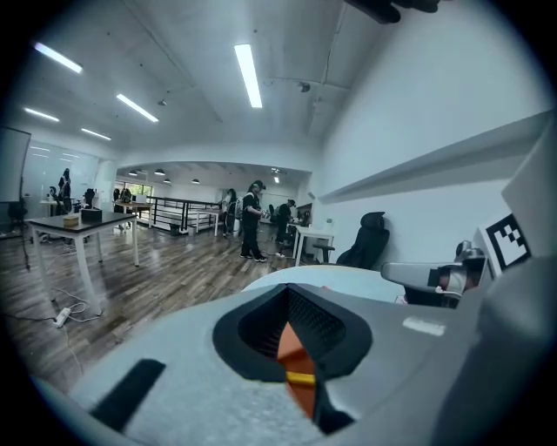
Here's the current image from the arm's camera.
How far off is the surface at x=196, y=118 from whoever took this picture? Tell me briefly.
=> 2.71 metres.
Depth comparison between the surface at x=243, y=282 and the surface at x=246, y=247: which is farther? Tell me briefly.
=> The surface at x=246, y=247, by depth.
For the log: distance between the surface at x=319, y=118 and the surface at x=292, y=184? Tell me briefly.
=> The distance is about 2.99 metres.
distance camera the surface at x=196, y=248
Tell me briefly.
=> The surface at x=196, y=248 sits about 2.46 metres away.
